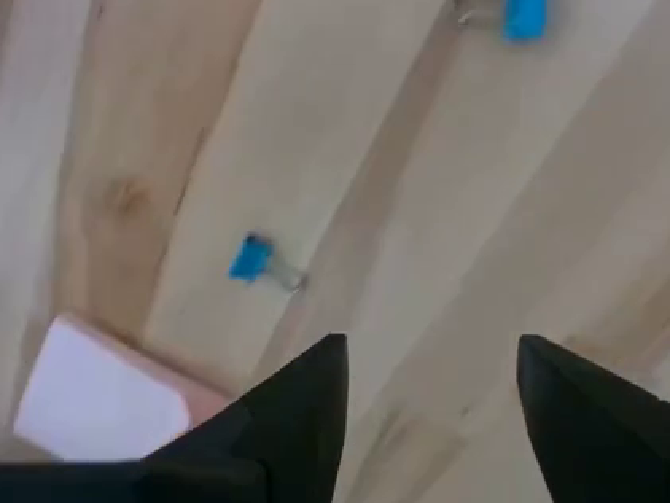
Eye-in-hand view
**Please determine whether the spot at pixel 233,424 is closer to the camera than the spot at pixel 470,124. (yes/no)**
yes

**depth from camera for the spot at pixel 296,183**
16.7 centimeters

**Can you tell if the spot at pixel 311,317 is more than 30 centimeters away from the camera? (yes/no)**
no

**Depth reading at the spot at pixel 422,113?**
14.9 centimeters

